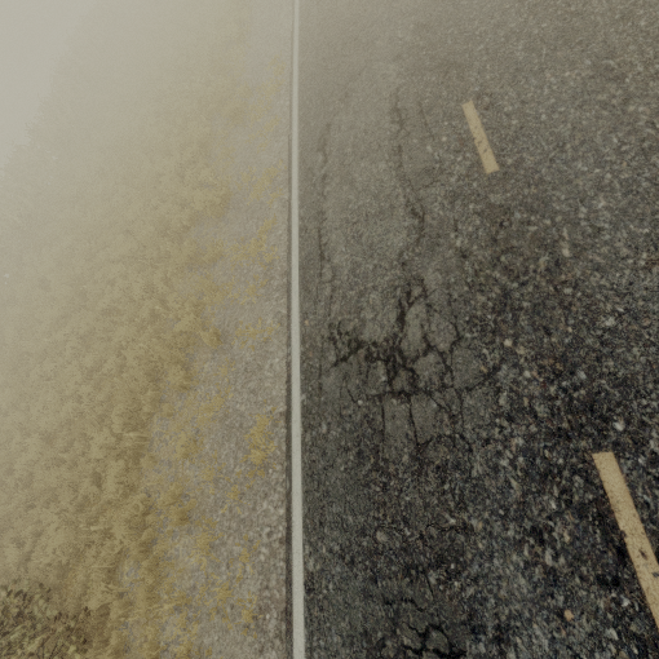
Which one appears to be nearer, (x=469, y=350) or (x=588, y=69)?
(x=469, y=350)

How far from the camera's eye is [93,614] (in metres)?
6.69

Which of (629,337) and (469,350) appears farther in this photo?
(469,350)

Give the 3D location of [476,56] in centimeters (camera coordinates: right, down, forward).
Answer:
(268, -504, 748)

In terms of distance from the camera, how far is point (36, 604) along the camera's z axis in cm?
756

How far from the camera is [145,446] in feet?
26.5

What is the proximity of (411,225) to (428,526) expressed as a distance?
168 inches

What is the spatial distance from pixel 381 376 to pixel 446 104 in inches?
202

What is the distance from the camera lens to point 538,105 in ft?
20.9

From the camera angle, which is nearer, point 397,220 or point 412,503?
point 412,503

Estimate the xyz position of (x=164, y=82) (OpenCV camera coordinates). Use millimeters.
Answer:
(-6475, -9721, 15227)

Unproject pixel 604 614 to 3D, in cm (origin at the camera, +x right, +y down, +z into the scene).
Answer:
(235, 244, 389)

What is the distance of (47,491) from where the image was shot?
8534 millimetres

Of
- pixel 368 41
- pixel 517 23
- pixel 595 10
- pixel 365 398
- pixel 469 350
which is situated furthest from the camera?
pixel 368 41

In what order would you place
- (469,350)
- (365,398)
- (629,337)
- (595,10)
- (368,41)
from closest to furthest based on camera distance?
(629,337) < (469,350) < (365,398) < (595,10) < (368,41)

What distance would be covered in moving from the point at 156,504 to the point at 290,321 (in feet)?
12.7

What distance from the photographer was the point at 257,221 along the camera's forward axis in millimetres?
9176

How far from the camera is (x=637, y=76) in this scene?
581 cm

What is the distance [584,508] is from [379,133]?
22.4 ft

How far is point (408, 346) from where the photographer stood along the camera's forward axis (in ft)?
19.1

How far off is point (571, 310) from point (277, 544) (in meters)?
4.81

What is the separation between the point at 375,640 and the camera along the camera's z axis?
468cm

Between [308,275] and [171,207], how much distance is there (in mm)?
6350
